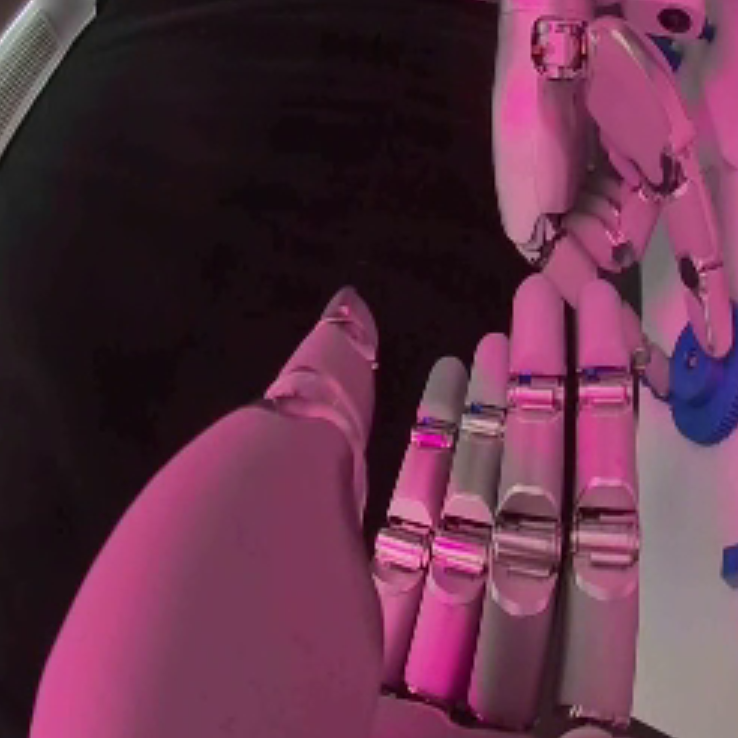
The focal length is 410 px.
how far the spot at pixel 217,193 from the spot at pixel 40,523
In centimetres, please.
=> 57.9
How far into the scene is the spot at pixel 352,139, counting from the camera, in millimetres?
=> 726
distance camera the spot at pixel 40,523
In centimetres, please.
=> 53.9
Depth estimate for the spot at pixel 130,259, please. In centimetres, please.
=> 67.3
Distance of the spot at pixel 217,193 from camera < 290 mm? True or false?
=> false
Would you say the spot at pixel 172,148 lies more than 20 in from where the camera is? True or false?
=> true
